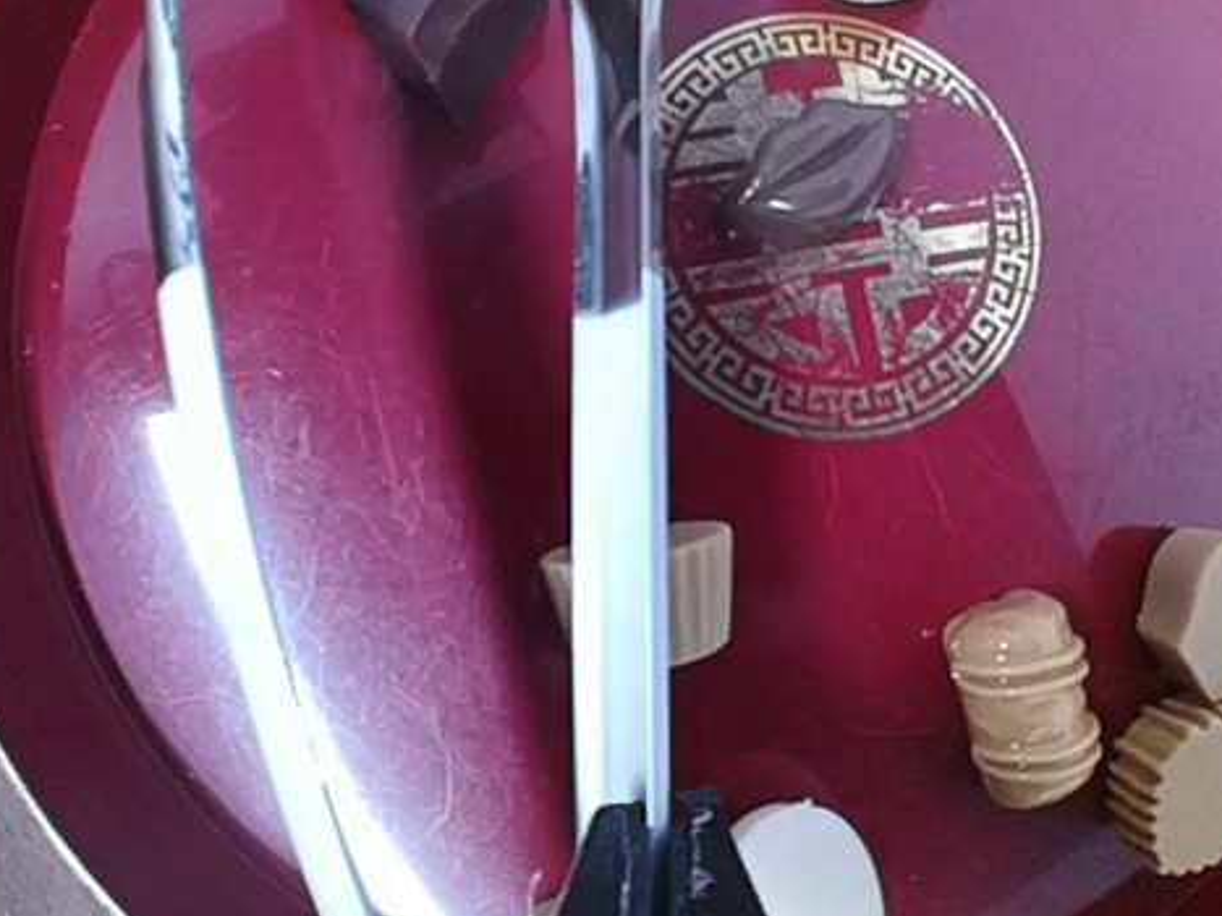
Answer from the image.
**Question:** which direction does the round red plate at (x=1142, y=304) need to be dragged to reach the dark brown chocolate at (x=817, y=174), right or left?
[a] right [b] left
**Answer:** [b] left

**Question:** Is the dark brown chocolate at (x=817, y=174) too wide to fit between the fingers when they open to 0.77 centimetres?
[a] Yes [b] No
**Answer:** [a] Yes

